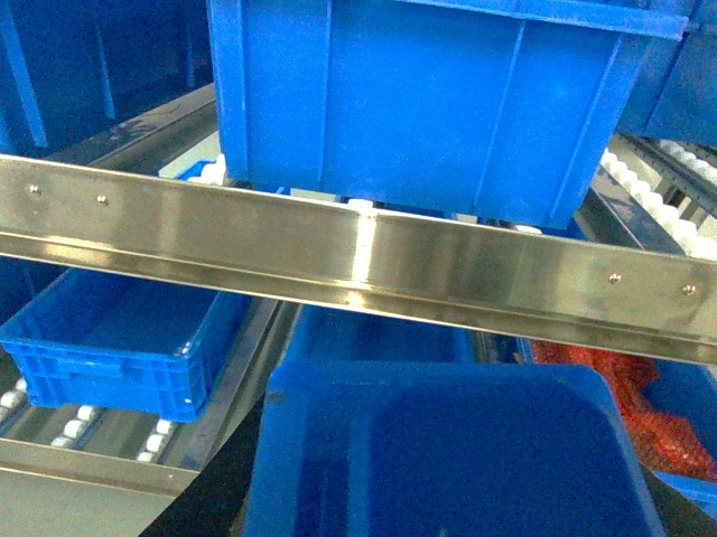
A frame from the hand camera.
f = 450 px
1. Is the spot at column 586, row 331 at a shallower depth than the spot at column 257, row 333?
Yes.
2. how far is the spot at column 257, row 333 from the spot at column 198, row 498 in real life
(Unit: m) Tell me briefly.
About 0.959 m.
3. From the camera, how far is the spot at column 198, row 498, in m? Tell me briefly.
Close to 0.063 m.
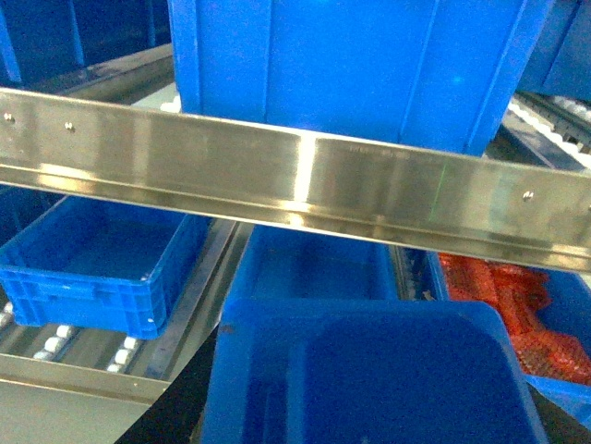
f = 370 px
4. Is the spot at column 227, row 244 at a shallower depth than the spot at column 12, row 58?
No.
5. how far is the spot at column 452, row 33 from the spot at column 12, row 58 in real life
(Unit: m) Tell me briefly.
About 0.416 m.
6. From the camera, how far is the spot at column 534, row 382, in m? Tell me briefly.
Close to 0.555 m.
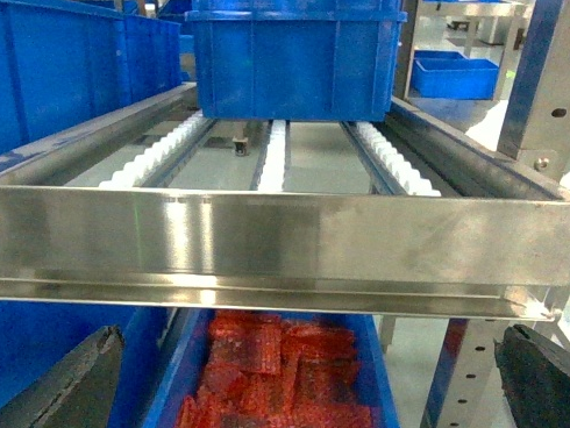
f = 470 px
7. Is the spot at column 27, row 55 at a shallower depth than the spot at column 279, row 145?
Yes.
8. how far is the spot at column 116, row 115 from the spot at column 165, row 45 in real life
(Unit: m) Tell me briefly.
About 0.422 m.
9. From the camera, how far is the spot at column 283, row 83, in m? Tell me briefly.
Close to 0.786 m.
